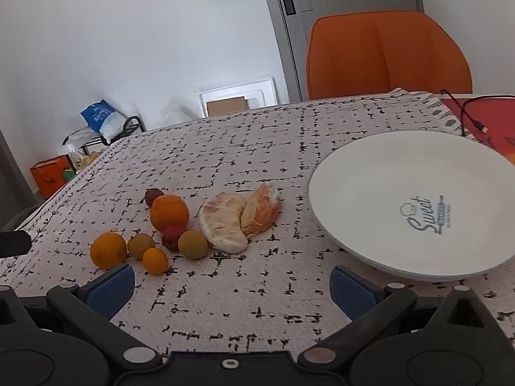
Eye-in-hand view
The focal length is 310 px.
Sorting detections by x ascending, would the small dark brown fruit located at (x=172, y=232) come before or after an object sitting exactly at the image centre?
before
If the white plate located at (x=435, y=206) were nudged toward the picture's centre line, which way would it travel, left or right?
left
